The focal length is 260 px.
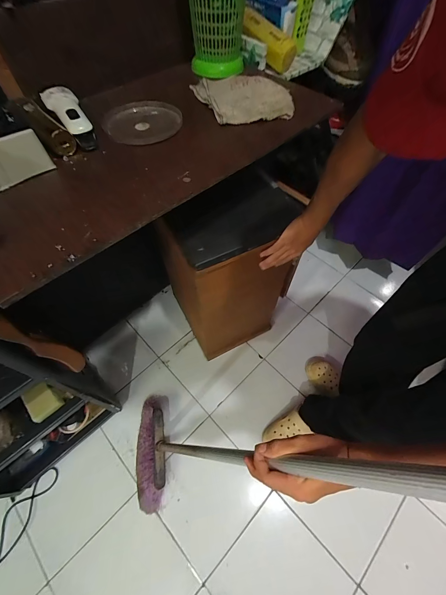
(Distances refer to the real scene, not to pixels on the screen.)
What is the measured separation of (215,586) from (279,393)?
21.62 inches

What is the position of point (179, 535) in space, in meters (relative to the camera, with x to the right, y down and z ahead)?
(-0.127, 0.696, 0.764)

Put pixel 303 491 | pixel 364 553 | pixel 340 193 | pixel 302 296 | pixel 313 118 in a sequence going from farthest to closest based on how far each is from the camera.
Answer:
1. pixel 302 296
2. pixel 364 553
3. pixel 313 118
4. pixel 340 193
5. pixel 303 491

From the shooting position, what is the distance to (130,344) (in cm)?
106.8

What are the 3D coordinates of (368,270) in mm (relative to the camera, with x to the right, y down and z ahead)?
(695, -131, 1249)

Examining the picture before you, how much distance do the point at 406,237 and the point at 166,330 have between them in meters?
1.037

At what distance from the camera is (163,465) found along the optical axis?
2.609 feet

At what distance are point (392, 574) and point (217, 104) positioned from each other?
1233 mm

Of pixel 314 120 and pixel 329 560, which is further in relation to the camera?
pixel 329 560

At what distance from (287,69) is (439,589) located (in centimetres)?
142.3

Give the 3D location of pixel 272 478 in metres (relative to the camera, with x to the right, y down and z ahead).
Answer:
(0.060, 0.221, 0.320)

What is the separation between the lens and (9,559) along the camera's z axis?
0.726 meters

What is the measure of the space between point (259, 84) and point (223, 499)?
3.523 ft

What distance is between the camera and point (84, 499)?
810mm

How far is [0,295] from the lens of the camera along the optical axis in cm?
26.8

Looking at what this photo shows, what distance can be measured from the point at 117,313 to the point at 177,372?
499mm

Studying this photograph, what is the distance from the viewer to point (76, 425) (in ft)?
2.742

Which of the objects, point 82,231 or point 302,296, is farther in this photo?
point 302,296

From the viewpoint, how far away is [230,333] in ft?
2.994

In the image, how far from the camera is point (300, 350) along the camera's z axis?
3.480ft

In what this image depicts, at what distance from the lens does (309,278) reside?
1217 mm

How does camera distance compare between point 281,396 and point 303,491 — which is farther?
point 281,396

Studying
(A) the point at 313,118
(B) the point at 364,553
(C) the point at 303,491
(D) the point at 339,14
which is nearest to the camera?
(C) the point at 303,491
